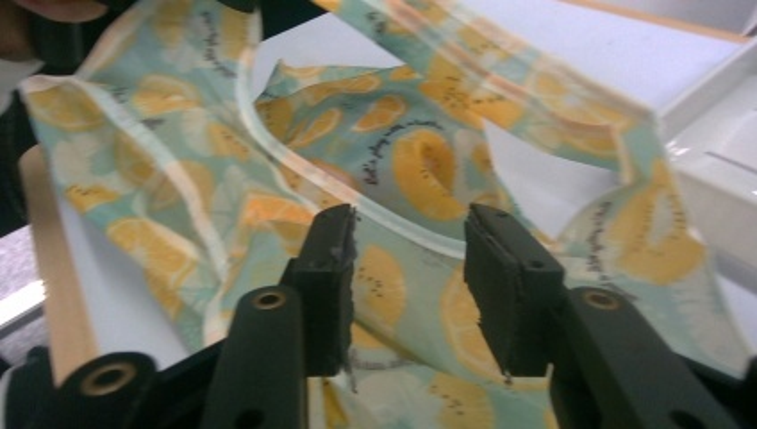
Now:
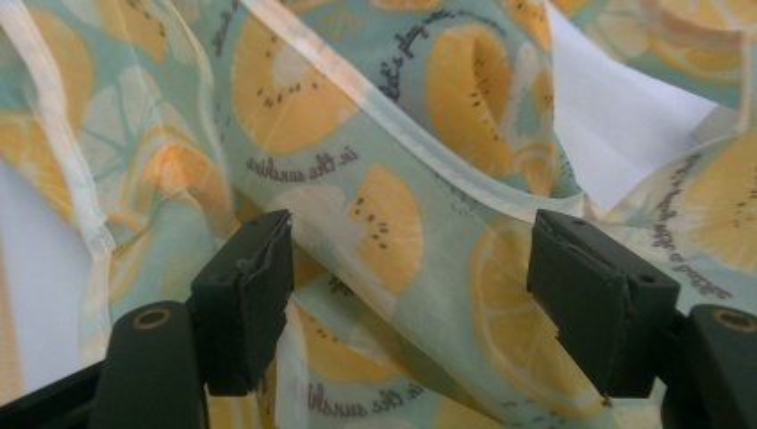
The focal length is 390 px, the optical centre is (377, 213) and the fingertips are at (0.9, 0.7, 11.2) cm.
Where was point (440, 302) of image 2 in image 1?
[422, 326]
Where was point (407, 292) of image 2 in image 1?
[399, 322]
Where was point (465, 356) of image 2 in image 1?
[444, 358]
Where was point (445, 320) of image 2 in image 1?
[428, 337]
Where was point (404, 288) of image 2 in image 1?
[396, 320]
